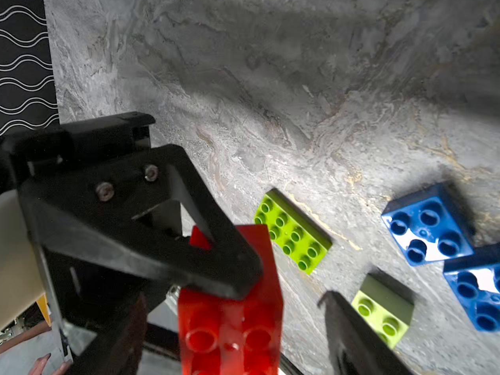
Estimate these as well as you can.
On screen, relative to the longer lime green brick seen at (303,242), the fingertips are lower.
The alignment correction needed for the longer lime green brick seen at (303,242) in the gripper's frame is 0.05 meters to the right and 0.06 meters down.
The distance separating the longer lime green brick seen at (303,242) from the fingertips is 0.13 meters.
